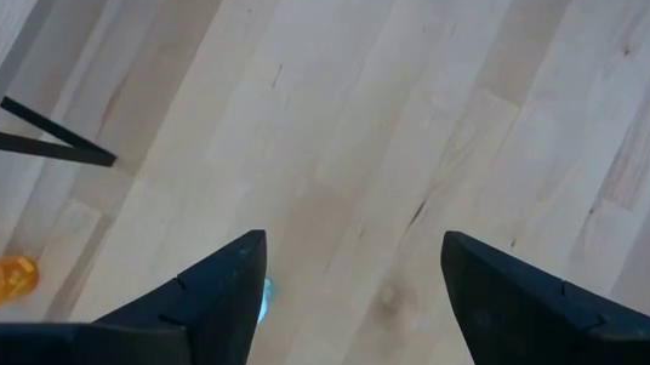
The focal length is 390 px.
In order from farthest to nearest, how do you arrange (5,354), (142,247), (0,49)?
1. (142,247)
2. (0,49)
3. (5,354)

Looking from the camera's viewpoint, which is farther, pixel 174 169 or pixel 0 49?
pixel 174 169

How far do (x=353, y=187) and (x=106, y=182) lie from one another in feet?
0.72

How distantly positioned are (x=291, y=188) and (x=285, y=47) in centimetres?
12.6

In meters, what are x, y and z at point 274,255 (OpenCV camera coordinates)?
(-0.045, 0.064, 0.344)

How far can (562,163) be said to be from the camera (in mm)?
350

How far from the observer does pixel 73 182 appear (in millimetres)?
344

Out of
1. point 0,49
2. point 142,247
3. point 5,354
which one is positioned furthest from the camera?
point 142,247

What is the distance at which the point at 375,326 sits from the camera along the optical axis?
34.3cm

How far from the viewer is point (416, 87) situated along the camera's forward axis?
0.35m

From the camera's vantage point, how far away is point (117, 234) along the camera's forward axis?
34.3 cm

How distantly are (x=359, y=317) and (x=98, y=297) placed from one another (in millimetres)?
232

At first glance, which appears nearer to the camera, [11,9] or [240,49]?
[11,9]

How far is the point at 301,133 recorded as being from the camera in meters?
0.35

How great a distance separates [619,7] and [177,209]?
1.421ft

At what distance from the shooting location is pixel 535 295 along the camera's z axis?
6.9 centimetres

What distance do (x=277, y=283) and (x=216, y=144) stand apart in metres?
0.13

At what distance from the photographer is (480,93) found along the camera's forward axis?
351mm

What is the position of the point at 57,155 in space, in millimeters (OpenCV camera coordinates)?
(-190, -19, 271)

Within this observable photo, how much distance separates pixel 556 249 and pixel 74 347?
1.276 feet

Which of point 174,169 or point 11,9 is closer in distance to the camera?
point 11,9

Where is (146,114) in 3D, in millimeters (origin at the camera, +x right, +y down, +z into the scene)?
(-160, -61, 347)

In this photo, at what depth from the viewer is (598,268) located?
348 millimetres
